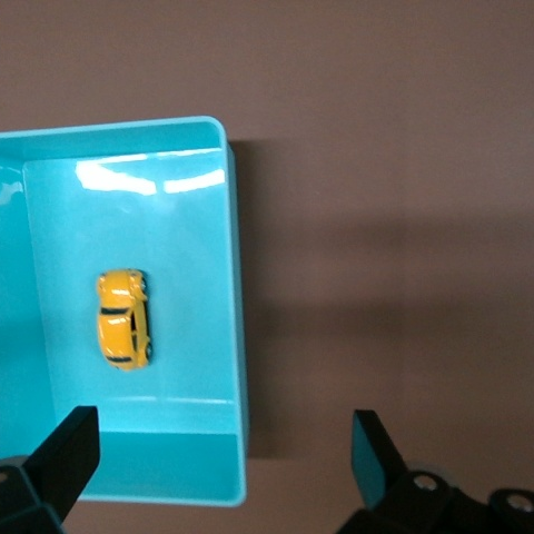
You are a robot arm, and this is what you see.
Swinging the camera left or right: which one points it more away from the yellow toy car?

Right

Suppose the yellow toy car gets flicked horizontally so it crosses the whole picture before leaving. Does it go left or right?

Right

